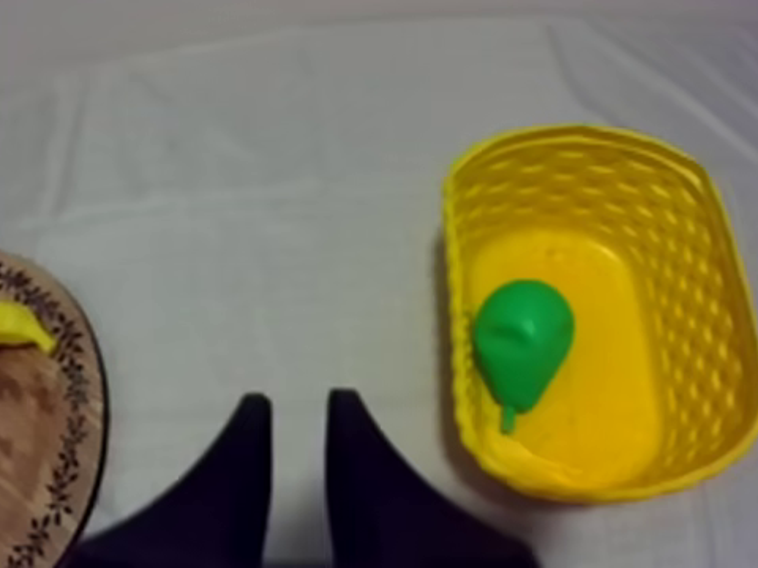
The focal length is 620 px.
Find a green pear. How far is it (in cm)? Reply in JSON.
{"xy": [521, 341], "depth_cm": 32.1}
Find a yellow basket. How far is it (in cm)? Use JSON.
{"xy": [722, 289], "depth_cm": 31.0}
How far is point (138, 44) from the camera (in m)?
0.544
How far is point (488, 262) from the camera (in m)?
0.416
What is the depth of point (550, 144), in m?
0.349
